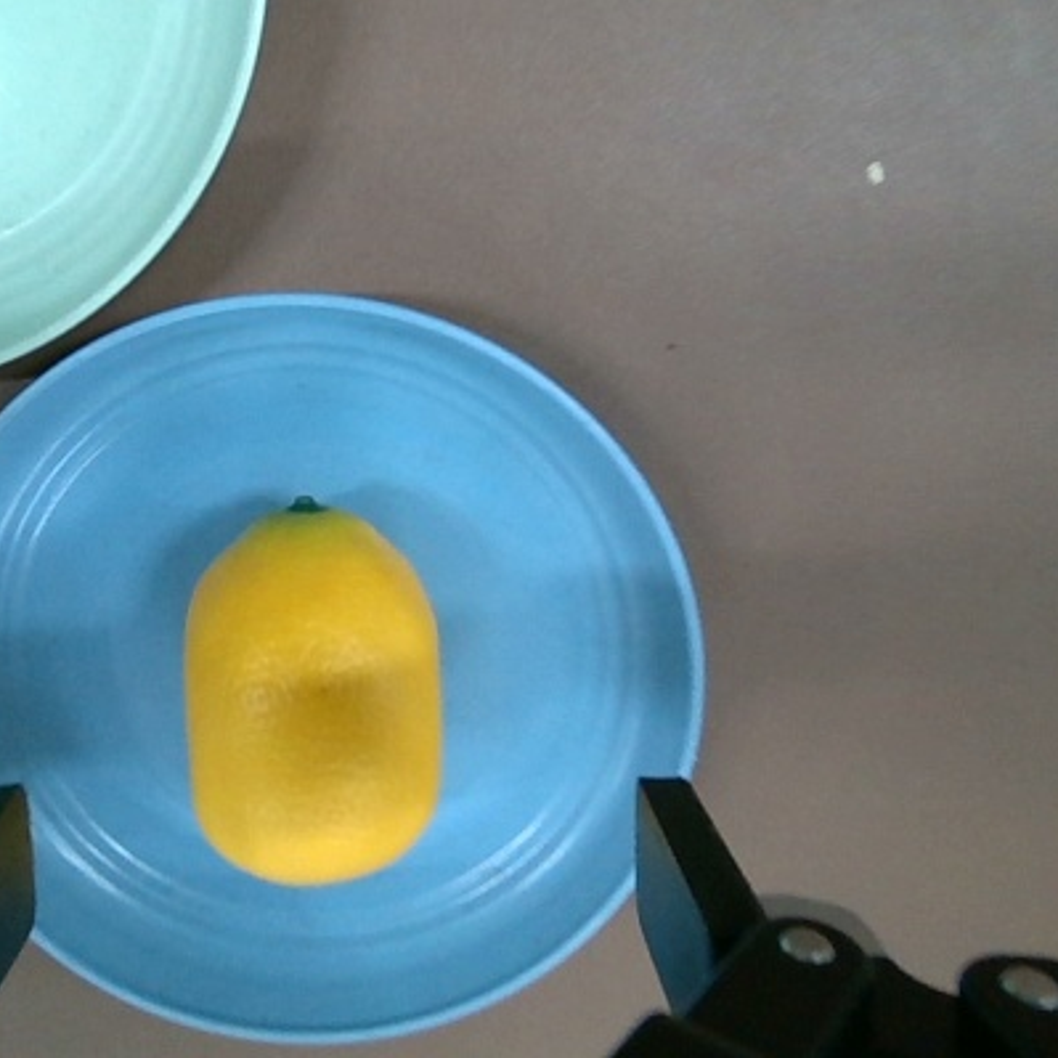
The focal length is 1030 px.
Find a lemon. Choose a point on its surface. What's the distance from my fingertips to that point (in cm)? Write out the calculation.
Where the fingertips would meet: pixel (334, 799), depth ≈ 16.4 cm
Lemon: pixel (308, 648), depth ≈ 21.0 cm
Forward = object depth - fingertip depth = 21.0 - 16.4 = 4.6 cm
Right of the fingertips ≈ -0.8 cm
Down from the fingertips ≈ -1.4 cm
Distance = √(forward² + right² + down²) = √(4.6² + (-0.8)² + (-1.4)²) = 4.9 cm
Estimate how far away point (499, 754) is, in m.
0.263
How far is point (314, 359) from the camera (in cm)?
23.9
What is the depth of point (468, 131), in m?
0.247
